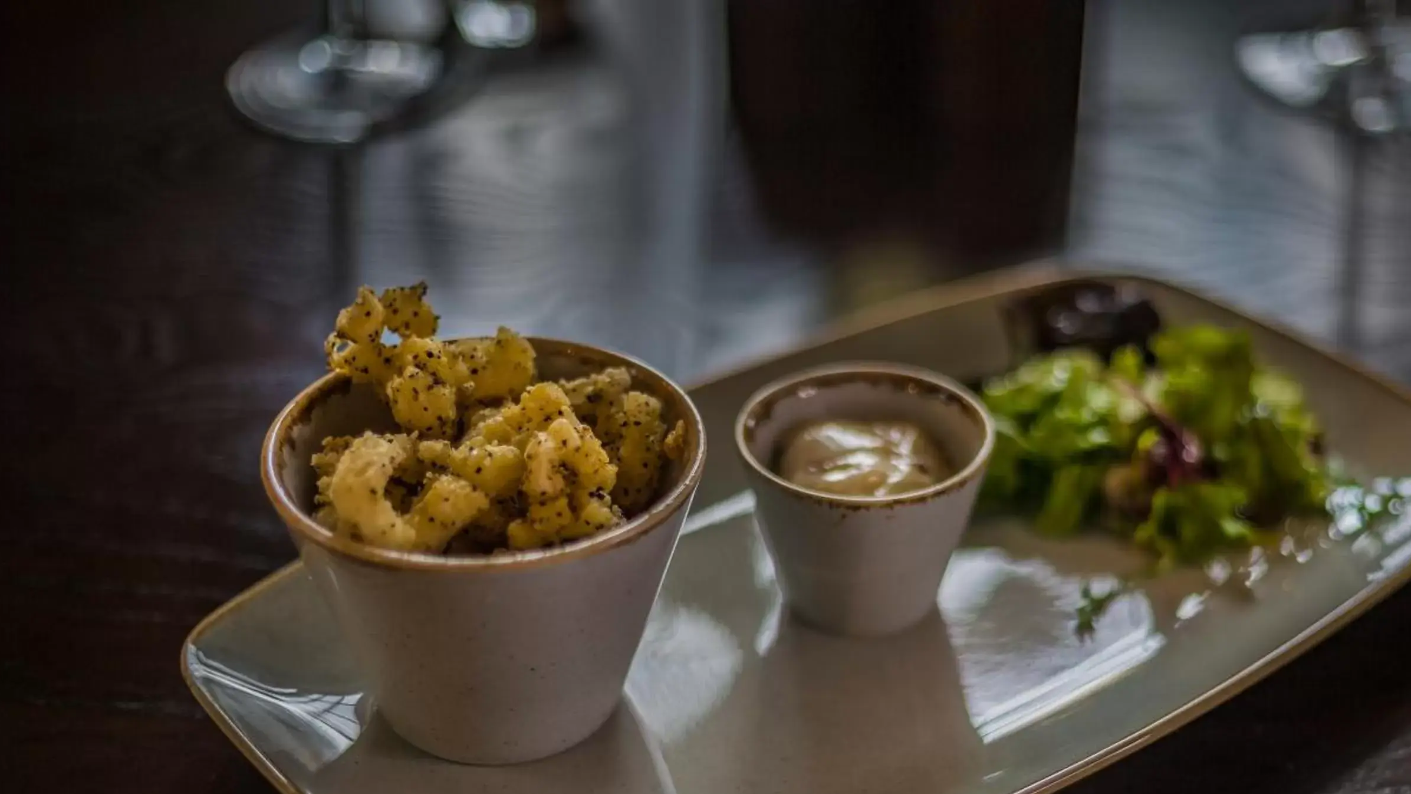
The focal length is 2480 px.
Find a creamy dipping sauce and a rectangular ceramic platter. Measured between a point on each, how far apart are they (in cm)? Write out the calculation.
Creamy dipping sauce: at (861, 459), depth ≈ 60.7 cm
Rectangular ceramic platter: at (821, 713), depth ≈ 57.5 cm
Difference across the image ≈ 6.2 cm
Depth difference = 60.7 − 57.5 = 3.2 cm
Total distance = √(difference across the image² + depth difference²) = √(6.2² + 3.2²) = 7.0 cm
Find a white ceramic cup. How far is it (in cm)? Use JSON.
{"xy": [488, 609], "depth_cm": 51.3}
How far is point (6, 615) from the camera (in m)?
0.601
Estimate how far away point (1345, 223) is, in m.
0.856
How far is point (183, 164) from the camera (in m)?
0.872
